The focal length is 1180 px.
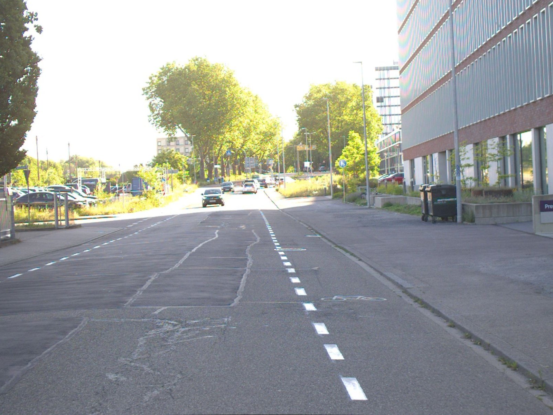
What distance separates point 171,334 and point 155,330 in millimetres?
454

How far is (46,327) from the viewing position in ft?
42.7

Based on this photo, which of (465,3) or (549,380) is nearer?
(549,380)

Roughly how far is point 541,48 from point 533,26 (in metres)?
1.62

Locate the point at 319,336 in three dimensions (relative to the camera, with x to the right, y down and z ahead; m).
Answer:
(0.44, 1.30, 12.05)

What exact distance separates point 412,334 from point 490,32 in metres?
44.6

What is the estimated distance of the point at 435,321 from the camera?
44.0ft

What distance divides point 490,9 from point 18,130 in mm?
22159

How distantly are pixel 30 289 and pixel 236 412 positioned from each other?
36.7 feet

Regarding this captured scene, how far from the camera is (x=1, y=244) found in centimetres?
3639

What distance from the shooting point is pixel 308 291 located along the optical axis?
1698 centimetres

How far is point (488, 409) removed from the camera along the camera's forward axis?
8.23m

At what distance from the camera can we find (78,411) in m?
8.02

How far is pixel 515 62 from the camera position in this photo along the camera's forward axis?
160ft

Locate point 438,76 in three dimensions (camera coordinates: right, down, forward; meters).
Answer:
(10.75, -8.61, 78.89)

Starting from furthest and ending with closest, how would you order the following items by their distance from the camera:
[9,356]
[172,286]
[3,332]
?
[172,286], [3,332], [9,356]

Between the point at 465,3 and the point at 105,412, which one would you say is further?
the point at 465,3

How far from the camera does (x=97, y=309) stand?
14.7 meters

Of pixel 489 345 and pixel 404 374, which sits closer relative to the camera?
pixel 404 374

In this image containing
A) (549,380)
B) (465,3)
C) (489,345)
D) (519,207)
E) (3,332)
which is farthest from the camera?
(465,3)

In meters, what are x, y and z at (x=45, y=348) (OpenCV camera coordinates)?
(-2.17, 1.32, 11.09)

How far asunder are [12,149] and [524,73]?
2265cm

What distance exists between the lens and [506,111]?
51.8 m
